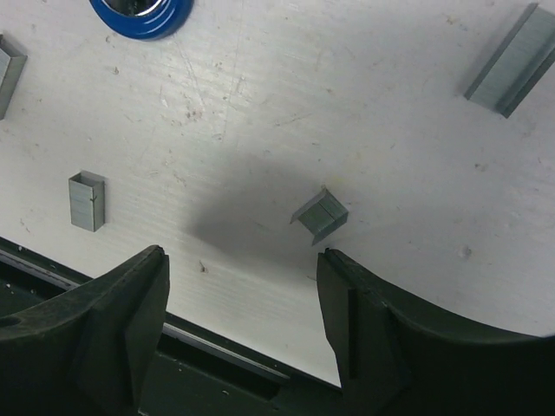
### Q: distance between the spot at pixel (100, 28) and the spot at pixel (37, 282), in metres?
About 0.157 metres.

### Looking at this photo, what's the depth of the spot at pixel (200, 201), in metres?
About 0.154 metres.

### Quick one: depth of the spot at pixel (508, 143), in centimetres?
About 11.9 centimetres.

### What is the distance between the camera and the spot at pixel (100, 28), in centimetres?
About 12.9 centimetres.

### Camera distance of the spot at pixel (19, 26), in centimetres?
About 13.6 centimetres.

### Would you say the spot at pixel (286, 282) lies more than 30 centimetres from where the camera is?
No.

